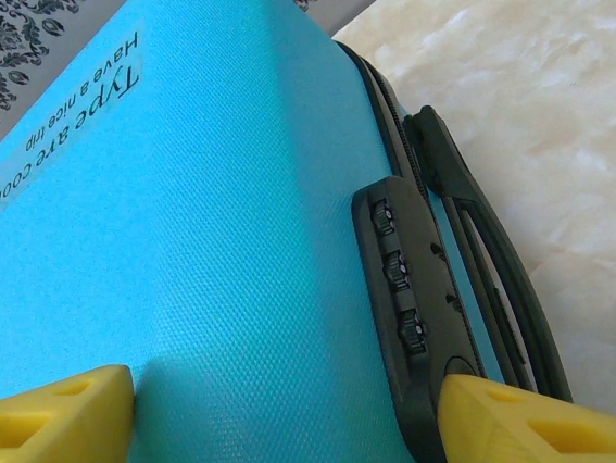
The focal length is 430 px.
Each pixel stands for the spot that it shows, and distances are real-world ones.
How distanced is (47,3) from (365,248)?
32.6cm

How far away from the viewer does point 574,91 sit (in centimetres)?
25.1

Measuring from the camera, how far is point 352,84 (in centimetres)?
16.5

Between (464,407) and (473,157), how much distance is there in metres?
0.22

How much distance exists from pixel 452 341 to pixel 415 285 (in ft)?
0.06

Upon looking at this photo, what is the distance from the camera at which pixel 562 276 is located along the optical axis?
23.1cm

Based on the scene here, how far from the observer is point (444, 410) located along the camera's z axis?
0.09 m

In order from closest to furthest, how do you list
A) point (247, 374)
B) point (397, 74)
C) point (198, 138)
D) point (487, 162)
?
1. point (247, 374)
2. point (198, 138)
3. point (487, 162)
4. point (397, 74)

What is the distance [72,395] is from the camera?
0.08 meters

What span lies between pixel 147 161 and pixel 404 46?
0.27 m

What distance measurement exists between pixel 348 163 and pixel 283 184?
0.107 ft

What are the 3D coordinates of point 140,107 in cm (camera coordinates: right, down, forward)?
(-5.0, -3.7, 12.6)

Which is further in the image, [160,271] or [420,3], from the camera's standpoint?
[420,3]

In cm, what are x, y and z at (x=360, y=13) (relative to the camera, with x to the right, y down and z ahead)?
(4.4, -18.5, 36.7)

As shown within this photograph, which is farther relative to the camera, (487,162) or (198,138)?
(487,162)

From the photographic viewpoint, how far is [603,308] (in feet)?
0.71

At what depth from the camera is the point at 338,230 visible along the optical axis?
11.2 cm

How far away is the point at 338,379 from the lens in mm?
90

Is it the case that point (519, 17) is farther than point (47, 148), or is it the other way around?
point (519, 17)

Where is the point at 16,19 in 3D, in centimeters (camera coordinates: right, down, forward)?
(-21.5, -15.7, 30.4)

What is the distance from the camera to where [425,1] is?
1.082 ft

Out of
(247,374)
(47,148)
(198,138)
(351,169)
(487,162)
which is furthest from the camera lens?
(487,162)

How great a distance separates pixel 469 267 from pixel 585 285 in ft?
0.31
